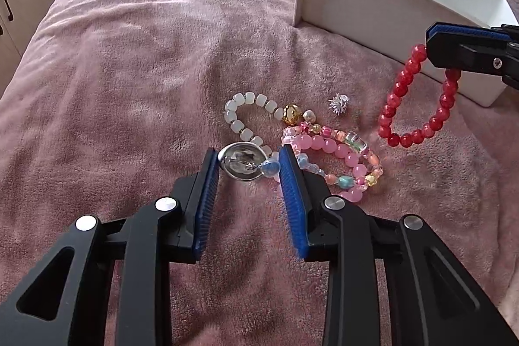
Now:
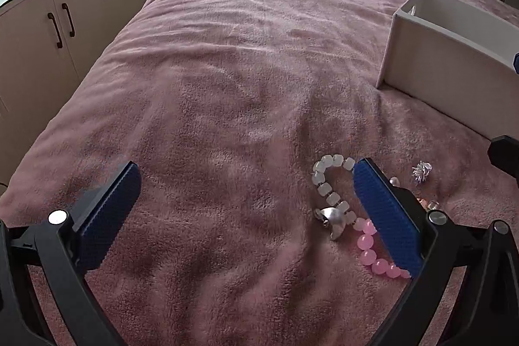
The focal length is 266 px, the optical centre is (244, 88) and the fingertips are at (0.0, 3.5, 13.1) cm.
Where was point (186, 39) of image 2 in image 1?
[108, 2]
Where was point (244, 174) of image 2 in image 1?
[160, 120]
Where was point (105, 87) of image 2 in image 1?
[38, 62]
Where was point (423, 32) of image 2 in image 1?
out of view
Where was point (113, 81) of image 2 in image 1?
[45, 55]
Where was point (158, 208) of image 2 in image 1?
[89, 163]
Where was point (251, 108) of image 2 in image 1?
[166, 58]
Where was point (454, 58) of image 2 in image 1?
out of view
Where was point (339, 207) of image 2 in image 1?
[253, 142]
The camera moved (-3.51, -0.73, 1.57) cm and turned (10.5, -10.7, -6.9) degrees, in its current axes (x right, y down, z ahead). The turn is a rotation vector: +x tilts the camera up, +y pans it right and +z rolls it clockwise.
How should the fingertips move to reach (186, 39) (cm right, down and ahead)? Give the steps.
Same point in image 1: (108, 2)
Lens distortion: too large to triangulate
Estimated depth ≈ 35.3 cm
Right of the camera ≈ -8.0 cm
Down from the camera ≈ -6.7 cm
From the fingertips = (right, down, depth) − fingertips = (-8.0, -6.7, 35.3) − (0.0, 3.5, 13.1) = (-8.0, -10.2, 22.2) cm
Would the fingertips close on that exact spot? no
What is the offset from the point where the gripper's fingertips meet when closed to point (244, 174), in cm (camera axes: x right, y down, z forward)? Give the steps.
Same point in image 1: (160, 120)
Lens distortion: too large to triangulate
Estimated depth ≈ 19.7 cm
Right of the camera ≈ 0.0 cm
Down from the camera ≈ 6.6 cm
From the fingertips = (right, down, depth) − fingertips = (0.0, 6.6, 19.7) − (0.0, 3.5, 13.1) = (0.0, 3.1, 6.6) cm
Would the fingertips close on that exact spot? no
